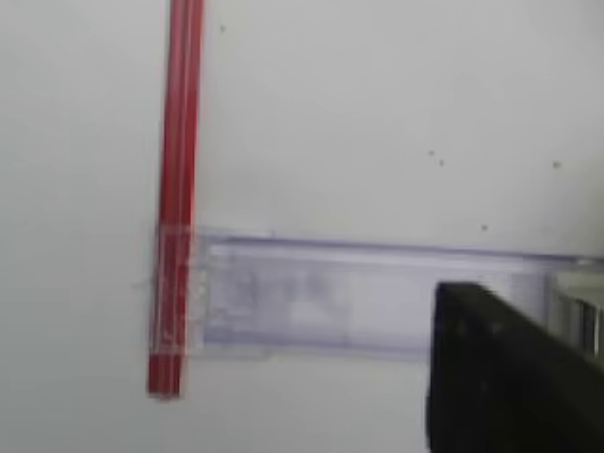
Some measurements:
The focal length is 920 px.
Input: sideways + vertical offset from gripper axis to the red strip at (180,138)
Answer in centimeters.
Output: 0.3 centimeters left, 3.6 centimeters down
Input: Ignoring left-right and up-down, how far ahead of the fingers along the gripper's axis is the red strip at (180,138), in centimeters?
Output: 16.6 centimeters
